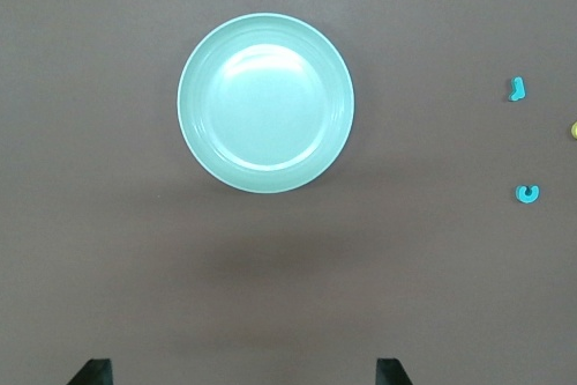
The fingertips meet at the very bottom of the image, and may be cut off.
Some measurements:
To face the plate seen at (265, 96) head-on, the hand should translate 0.00 metres right and 0.15 metres up.
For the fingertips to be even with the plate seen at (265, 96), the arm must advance 0.36 metres.
